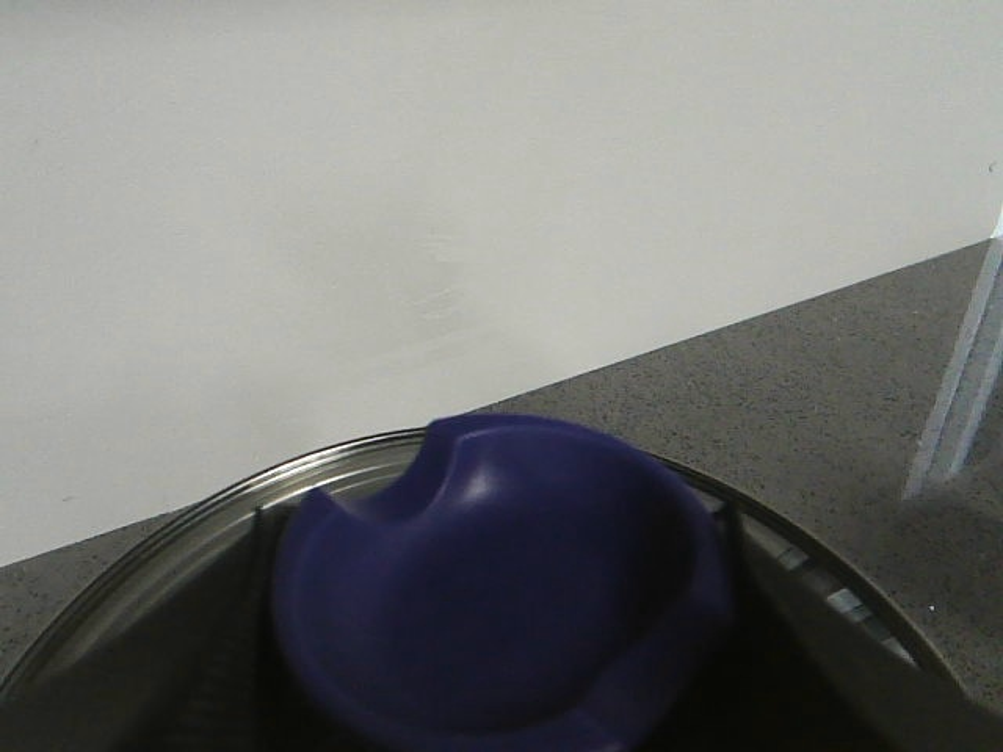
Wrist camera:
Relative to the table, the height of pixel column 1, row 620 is 0mm.
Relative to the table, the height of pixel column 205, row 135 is 178mm.
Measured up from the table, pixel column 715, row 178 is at 108mm.
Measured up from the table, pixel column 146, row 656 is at 221mm.
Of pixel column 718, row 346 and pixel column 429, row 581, pixel column 429, row 581 is higher.
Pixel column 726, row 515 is 207mm above the table.
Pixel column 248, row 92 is 193mm above the table.
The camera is 283mm above the table.
